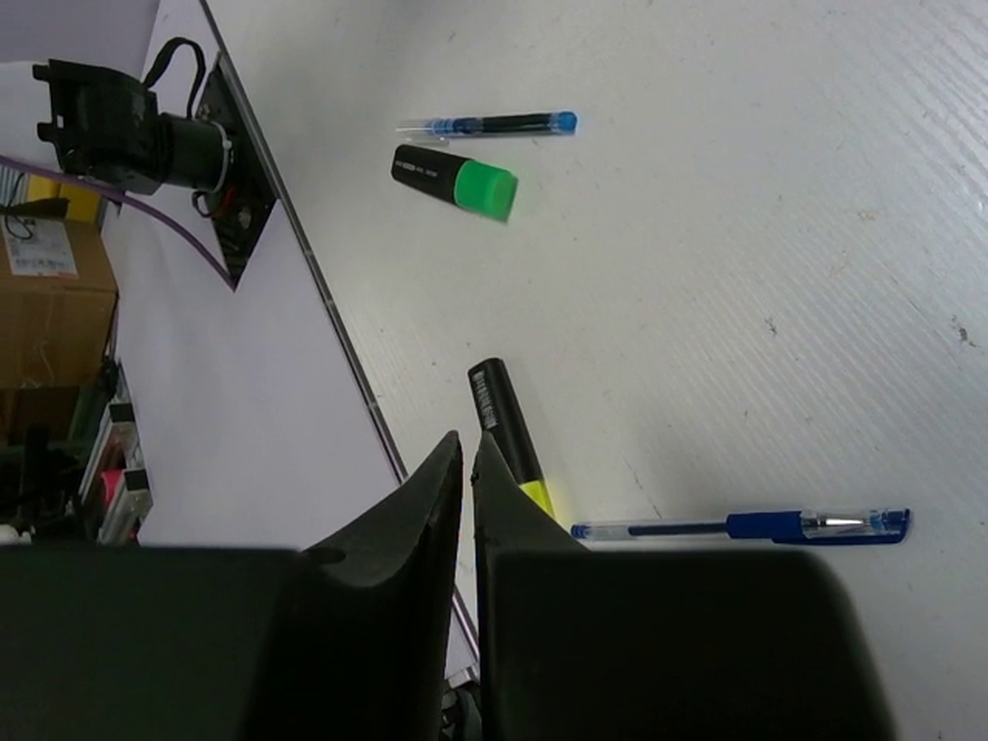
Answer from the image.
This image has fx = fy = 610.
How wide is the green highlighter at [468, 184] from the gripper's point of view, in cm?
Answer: 2.6 cm
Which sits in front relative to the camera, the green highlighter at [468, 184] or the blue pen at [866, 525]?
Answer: The blue pen
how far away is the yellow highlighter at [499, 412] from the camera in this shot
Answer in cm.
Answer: 33.5 cm
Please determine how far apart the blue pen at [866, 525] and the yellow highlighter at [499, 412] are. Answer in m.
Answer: 0.180 m
